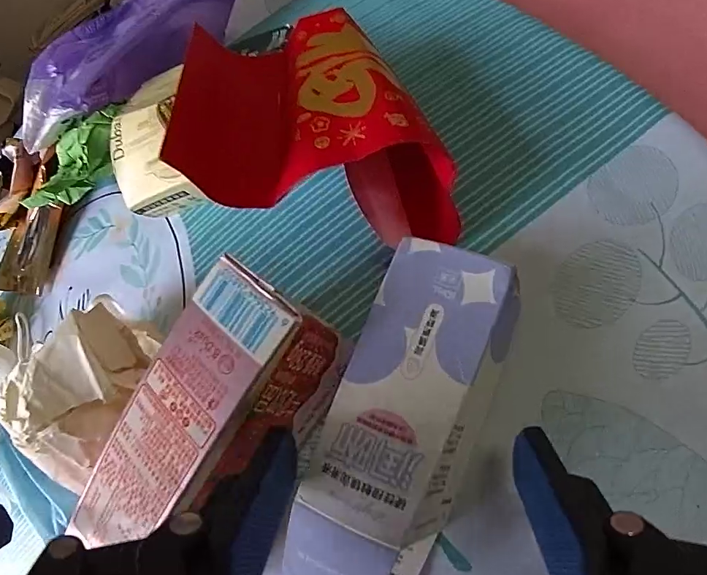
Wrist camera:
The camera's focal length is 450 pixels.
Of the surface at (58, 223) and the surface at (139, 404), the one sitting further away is the surface at (58, 223).
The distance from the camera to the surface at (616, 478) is 11.7 cm.
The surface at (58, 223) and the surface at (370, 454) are 26.2 cm apart.
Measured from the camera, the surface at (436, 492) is 11.4 cm away.
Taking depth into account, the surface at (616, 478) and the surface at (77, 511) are 18.9 cm apart.
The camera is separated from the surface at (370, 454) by 11.3 cm.
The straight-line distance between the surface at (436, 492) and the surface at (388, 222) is 9.2 cm.
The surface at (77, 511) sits 12.5 cm from the camera.
